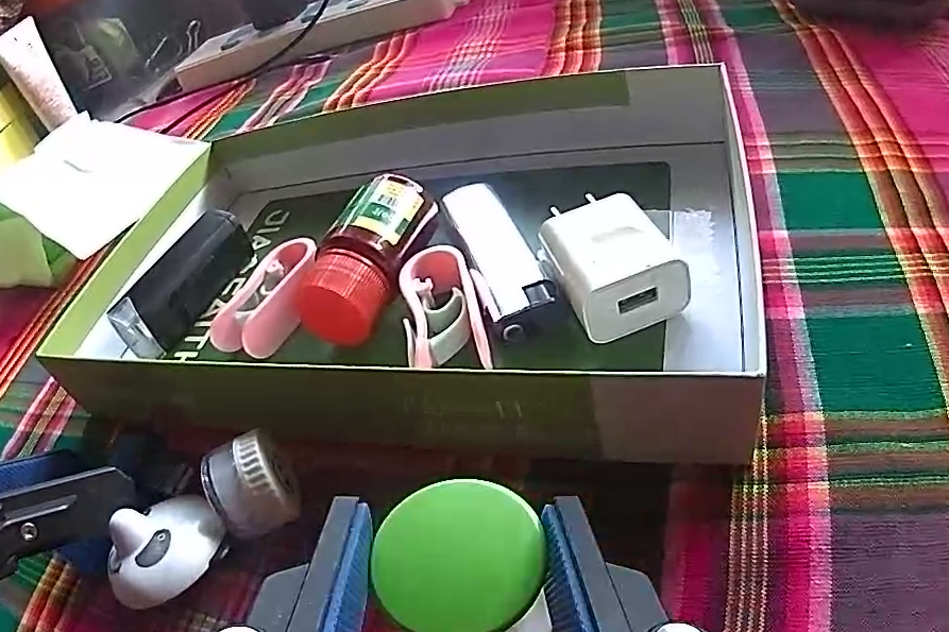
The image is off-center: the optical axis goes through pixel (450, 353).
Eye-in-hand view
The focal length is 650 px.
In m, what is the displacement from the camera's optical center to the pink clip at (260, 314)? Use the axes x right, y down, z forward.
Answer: -0.064, -0.013, 0.217
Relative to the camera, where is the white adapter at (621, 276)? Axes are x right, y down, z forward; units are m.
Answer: 0.047, -0.021, 0.172
